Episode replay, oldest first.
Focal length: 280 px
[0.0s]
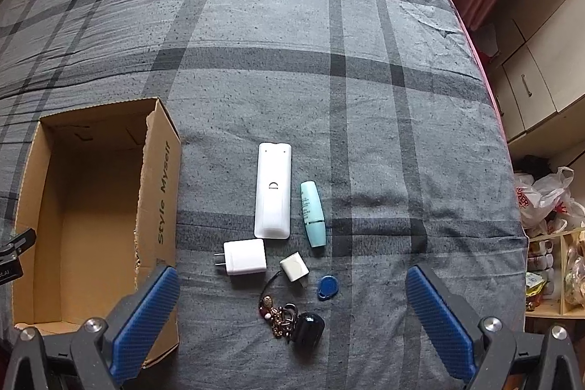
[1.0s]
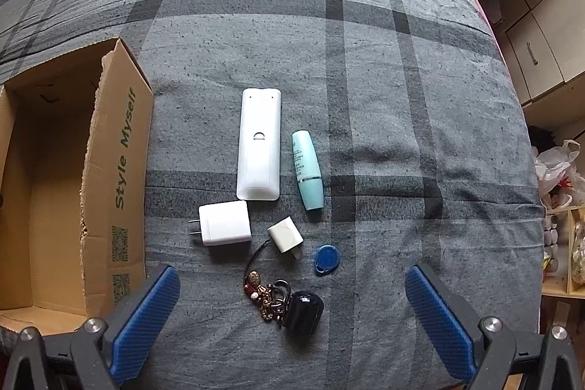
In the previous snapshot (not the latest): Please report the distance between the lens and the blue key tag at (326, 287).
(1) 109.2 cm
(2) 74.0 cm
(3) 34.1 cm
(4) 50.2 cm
(3) 34.1 cm
